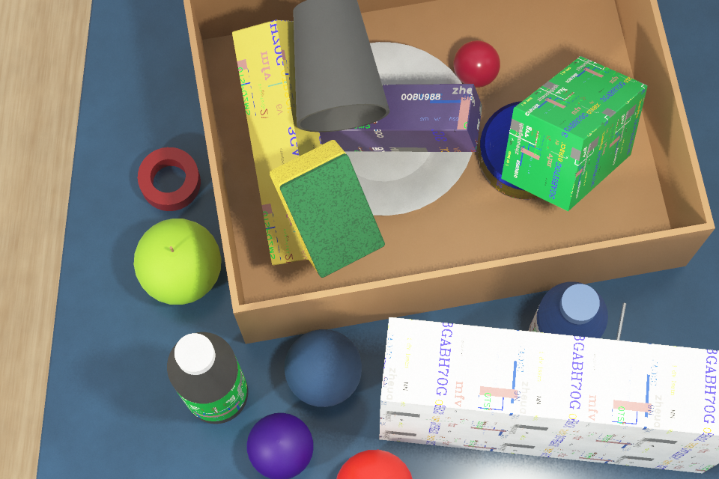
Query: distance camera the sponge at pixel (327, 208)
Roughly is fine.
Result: The sponge at pixel (327, 208) sits about 1.2 m away.
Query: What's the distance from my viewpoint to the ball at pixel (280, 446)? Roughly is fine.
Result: 1.2 m, roughly.
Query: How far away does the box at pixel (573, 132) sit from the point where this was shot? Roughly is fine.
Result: Approximately 1.2 m.
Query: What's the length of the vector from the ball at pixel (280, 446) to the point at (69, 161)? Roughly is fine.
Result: Somewhere around 1.0 m.
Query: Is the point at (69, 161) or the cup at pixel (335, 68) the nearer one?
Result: It's the cup at pixel (335, 68).
